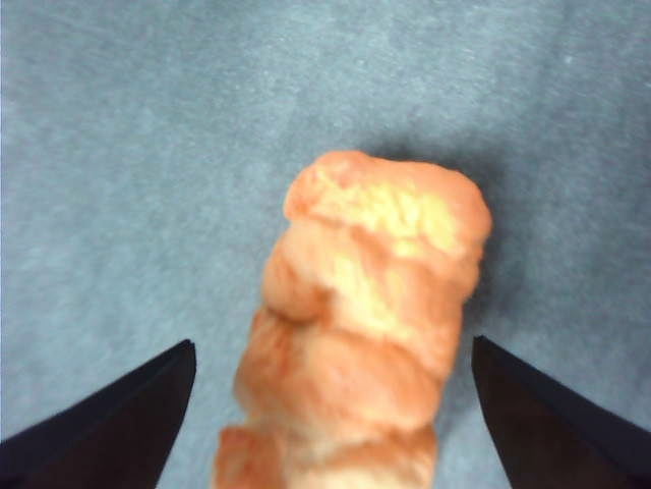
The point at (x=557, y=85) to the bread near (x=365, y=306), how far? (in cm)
Approximately 9.5 centimeters

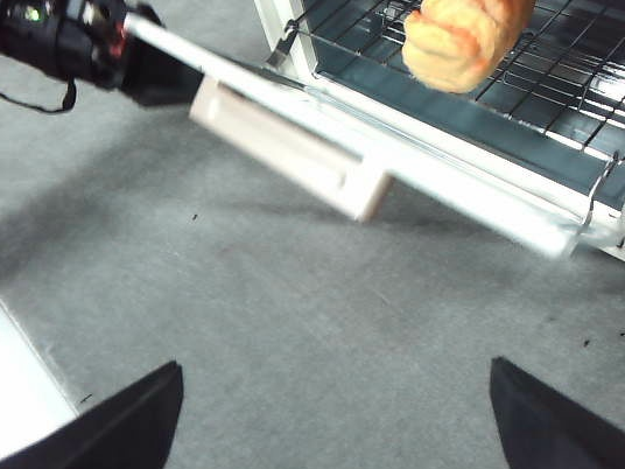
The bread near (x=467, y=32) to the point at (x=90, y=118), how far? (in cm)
Approximately 40.2 centimeters

